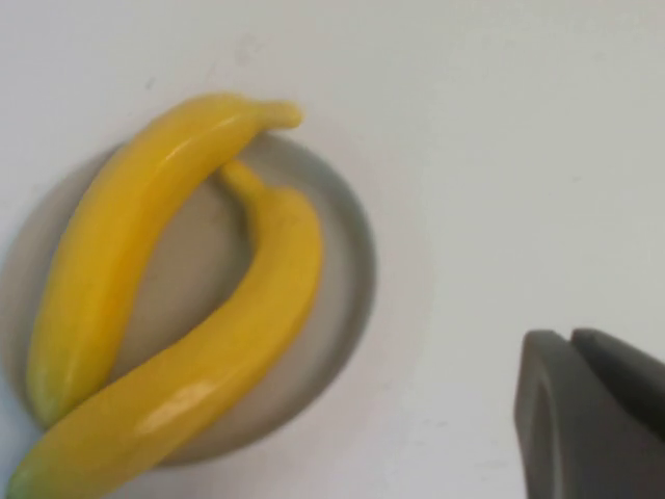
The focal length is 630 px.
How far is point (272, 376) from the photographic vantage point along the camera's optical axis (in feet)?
1.012

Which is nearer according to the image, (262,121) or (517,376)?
(517,376)

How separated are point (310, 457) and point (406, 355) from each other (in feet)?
0.231

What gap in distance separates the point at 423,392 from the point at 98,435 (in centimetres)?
14.9

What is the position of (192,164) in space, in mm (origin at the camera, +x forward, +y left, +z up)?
(335, 73, 52)

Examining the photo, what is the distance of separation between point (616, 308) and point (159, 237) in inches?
9.77

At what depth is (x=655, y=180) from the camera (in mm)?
383

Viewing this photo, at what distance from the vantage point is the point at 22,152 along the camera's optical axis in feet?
1.237

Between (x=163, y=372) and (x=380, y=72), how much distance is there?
0.257 meters

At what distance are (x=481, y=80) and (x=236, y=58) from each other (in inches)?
6.49

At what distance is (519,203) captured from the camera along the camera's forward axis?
371 mm

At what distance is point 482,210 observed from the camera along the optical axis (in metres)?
0.368

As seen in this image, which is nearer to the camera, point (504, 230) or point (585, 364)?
point (585, 364)

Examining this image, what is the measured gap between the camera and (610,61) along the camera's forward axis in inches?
17.12

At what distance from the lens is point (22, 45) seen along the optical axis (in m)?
0.425

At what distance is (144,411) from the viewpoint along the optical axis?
10.00 inches

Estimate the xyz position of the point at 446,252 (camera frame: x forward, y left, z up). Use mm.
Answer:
(352, -65, 6)

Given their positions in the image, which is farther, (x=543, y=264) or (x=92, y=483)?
(x=543, y=264)

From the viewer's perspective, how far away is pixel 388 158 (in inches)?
15.20

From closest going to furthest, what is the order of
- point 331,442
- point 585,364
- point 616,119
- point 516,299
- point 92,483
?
point 585,364 → point 92,483 → point 331,442 → point 516,299 → point 616,119

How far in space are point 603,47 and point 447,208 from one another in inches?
7.30

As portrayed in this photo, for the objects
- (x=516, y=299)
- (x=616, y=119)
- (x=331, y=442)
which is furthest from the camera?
(x=616, y=119)

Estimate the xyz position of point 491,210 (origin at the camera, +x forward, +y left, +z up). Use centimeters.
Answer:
(36.8, -9.4, 3.1)
